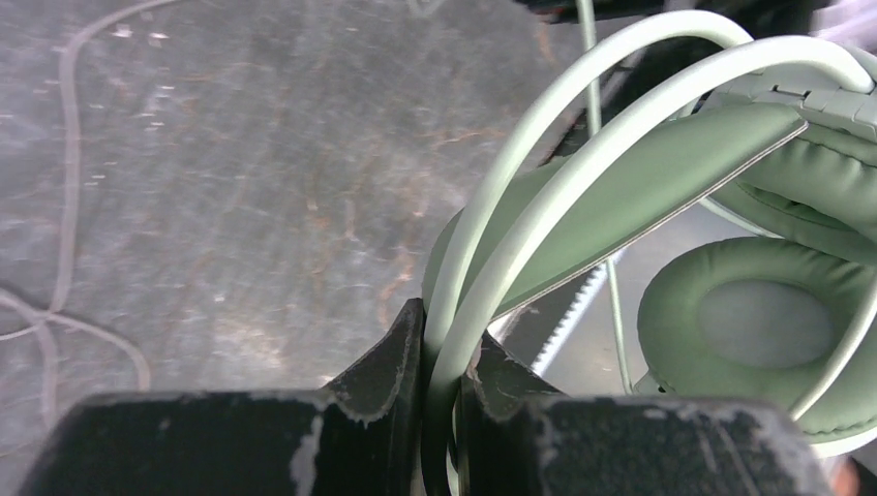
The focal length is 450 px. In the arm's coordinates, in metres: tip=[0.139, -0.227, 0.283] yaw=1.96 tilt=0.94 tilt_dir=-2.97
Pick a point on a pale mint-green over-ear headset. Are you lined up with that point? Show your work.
Pale mint-green over-ear headset: pixel (562, 207)
Where the gripper would land, going straight down: (358, 278)
Error right in the image ≈ 0.005 m
Error up in the image ≈ 0.024 m
Image right, in the arm's axes = (cos(yaw), sin(yaw)) = (cos(1.96), sin(1.96)) = (-0.379, 0.925)
Image up, in the arm's axes = (-sin(yaw), cos(yaw)) = (-0.925, -0.379)
Move = error right × image right + error up × image up = 0.005 × (-0.379, 0.925) + 0.024 × (-0.925, -0.379) = (-0.024, -0.004) m
Target = tip + move = (0.139, -0.227) + (-0.024, -0.004) = (0.115, -0.231) m
Distance to move = √((-0.024)² + (-0.004)²) = 0.024 m
Lined up (within 0.02 m)? 0.024 ≥ 0.02, so no
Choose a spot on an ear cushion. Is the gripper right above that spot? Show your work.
Ear cushion: pixel (692, 369)
Where the gripper would land, going straight down: (358, 278)
Error right in the image ≈ 0.125 m
Error up in the image ≈ -0.036 m
Image right, in the arm's axes = (cos(yaw), sin(yaw)) = (cos(1.96), sin(1.96)) = (-0.379, 0.925)
Image up, in the arm's axes = (-sin(yaw), cos(yaw)) = (-0.925, -0.379)
Move = error right × image right + error up × image up = 0.125 × (-0.379, 0.925) + (-0.036) × (-0.925, -0.379) = (-0.014, 0.129) m
Target = tip + move = (0.139, -0.227) + (-0.014, 0.129) = (0.125, -0.098) m
Distance to move = √((-0.014)² + 0.129²) = 0.130 m
Lined up (within 0.02 m)? 0.130 ≥ 0.02, so no
